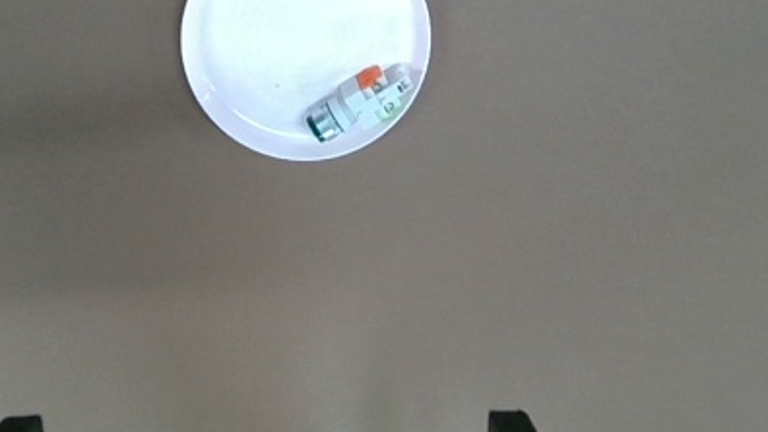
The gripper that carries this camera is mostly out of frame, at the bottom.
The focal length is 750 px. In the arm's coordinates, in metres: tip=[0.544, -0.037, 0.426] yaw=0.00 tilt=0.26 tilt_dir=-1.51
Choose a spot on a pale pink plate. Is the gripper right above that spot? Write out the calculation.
Pale pink plate: at (272, 35)
Where the gripper would land: (284, 22)
Offset right in the picture: about -0.010 m
Offset up in the picture: about -0.010 m
Picture right, in the arm's axes = (cos(yaw), sin(yaw)) = (cos(0.00), sin(0.00)) = (1.000, 0.000)
Picture up, in the arm's axes = (-sin(yaw), cos(yaw)) = (0.000, 1.000)
Move = offset right * picture right + offset up * picture up = -0.010 * (1.000, 0.000) + (-0.010) * (0.000, 1.000) = (-0.010, -0.010) m
Target = tip + move = (0.544, -0.037) + (-0.010, -0.010) = (0.534, -0.047) m
Distance to move = sqrt((-0.010)^2 + (-0.010)^2) = 0.014 m
Lined up (within 0.02 m)? 0.014 < 0.02, so yes
